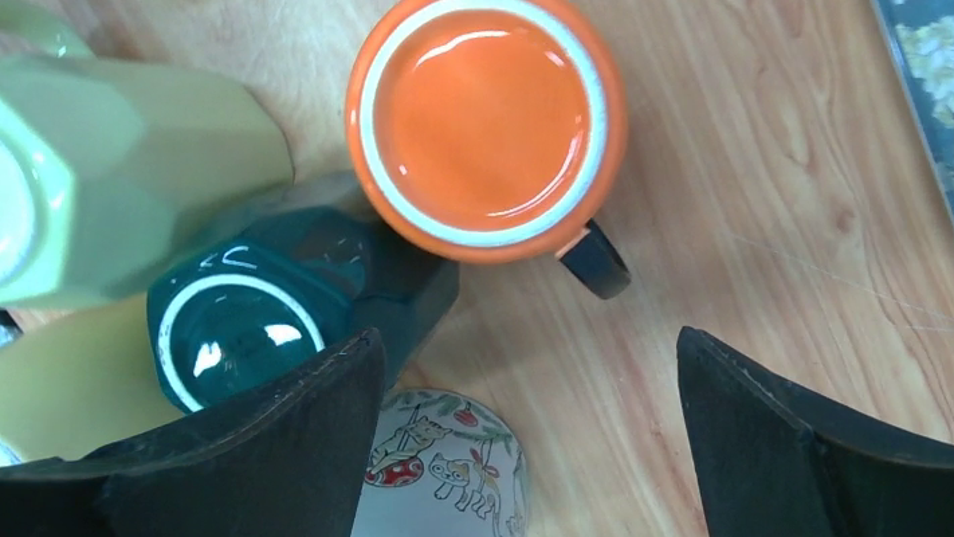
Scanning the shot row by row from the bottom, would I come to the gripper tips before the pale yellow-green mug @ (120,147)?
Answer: yep
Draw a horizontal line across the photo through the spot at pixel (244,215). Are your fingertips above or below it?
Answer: below
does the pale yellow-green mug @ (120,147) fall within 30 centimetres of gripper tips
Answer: yep
